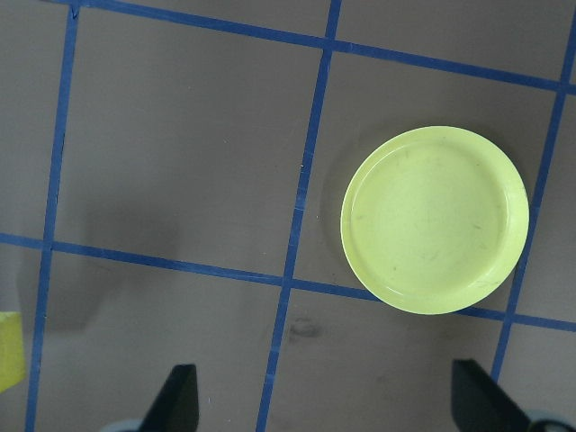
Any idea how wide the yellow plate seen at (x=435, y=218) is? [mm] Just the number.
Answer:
183
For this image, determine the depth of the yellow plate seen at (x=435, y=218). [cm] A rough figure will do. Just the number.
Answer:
41
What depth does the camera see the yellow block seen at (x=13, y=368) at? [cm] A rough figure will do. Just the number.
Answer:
35
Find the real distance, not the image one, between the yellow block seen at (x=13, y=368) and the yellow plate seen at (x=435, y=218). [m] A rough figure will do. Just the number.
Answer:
0.41
